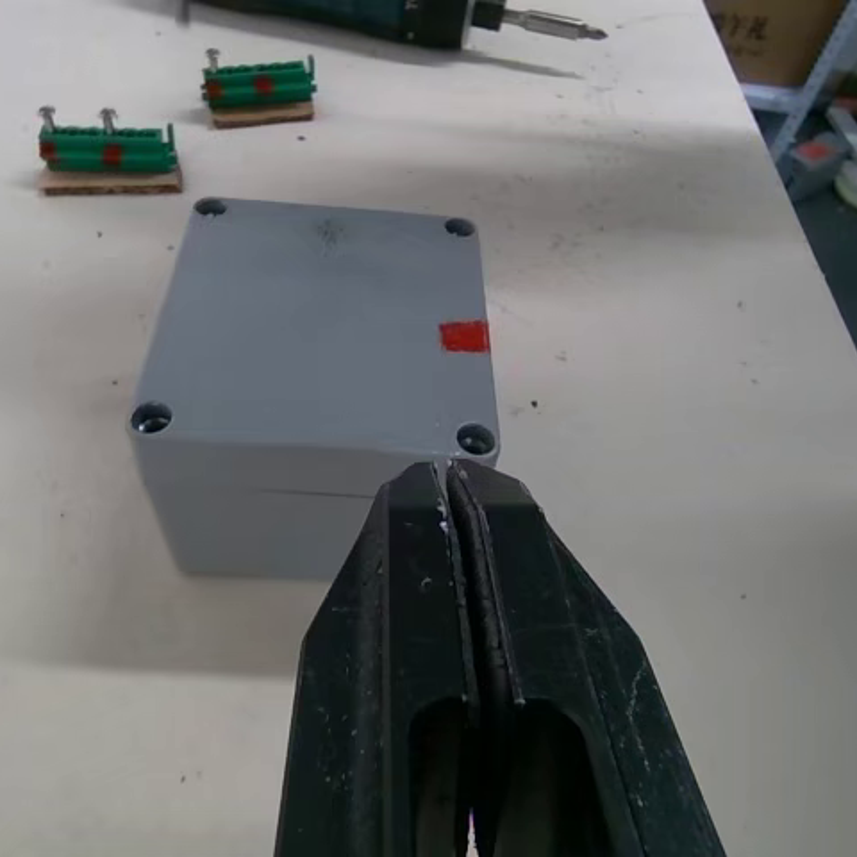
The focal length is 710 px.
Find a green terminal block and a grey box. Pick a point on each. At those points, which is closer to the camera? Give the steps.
Green terminal block: pixel (72, 150), depth ~ 25.3 cm
Grey box: pixel (316, 365), depth ~ 14.0 cm
Comparison: 14.0 < 25.3
Closer: grey box
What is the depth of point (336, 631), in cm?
6.7
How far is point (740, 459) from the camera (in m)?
0.210
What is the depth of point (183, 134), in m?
0.289
